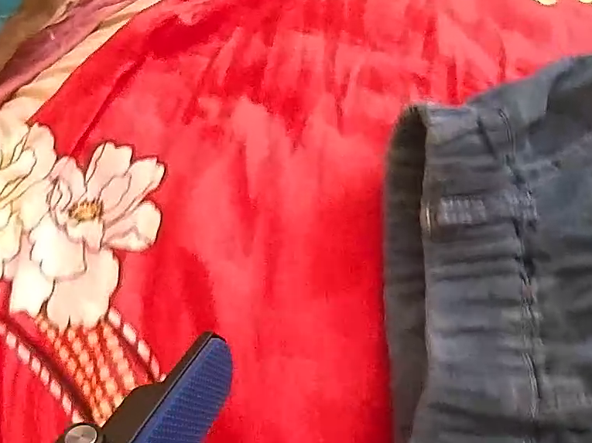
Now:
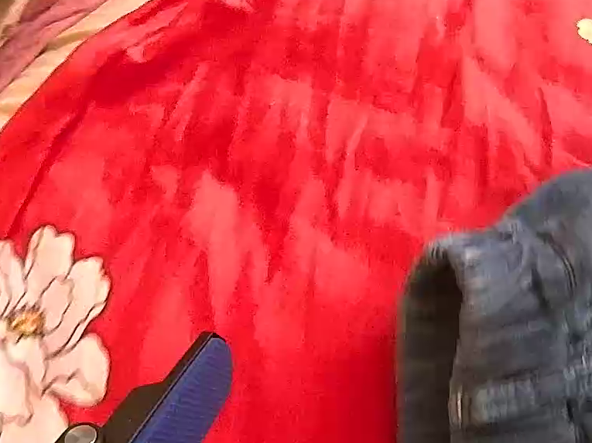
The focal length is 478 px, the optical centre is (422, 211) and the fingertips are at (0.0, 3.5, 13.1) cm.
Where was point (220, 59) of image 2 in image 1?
[253, 22]
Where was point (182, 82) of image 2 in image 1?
[222, 39]
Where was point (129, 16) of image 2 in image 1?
out of view
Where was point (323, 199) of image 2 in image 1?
[333, 106]
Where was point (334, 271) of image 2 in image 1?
[340, 149]
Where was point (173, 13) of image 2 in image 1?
out of view
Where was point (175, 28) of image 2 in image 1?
[217, 1]
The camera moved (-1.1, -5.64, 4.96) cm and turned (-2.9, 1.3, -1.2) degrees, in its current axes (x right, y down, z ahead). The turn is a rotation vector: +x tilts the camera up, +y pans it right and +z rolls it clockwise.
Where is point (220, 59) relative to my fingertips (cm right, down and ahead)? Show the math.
Same point in image 1: (253, 22)
Lens distortion: too large to triangulate
Depth by eye ~ 19.2 cm
Right of the camera ~ -9.0 cm
Down from the camera ~ -6.8 cm
From the fingertips = (right, down, depth) - fingertips = (-9.0, -6.8, 19.2) - (0.0, 3.5, 13.1) = (-9.0, -10.3, 6.1) cm
Is that point where the fingertips would close? no
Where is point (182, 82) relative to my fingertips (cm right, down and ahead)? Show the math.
Same point in image 1: (222, 39)
Lens distortion: too large to triangulate
Depth by eye ~ 18.7 cm
Right of the camera ~ -10.6 cm
Down from the camera ~ -5.7 cm
From the fingertips = (right, down, depth) - fingertips = (-10.6, -5.7, 18.7) - (0.0, 3.5, 13.1) = (-10.6, -9.2, 5.6) cm
Is that point where the fingertips would close? no
